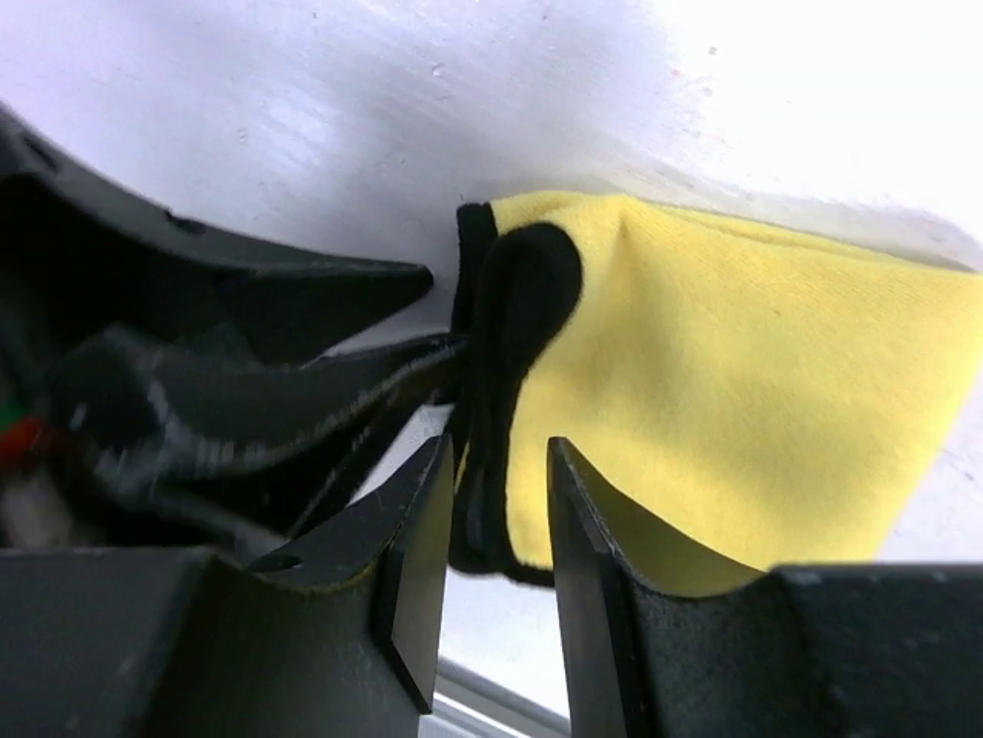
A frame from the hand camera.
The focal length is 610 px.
**Question:** Looking at the image, is the yellow cloth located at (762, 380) situated on the gripper's left or right? Reply in plain English.
**Answer:** The yellow cloth? right.

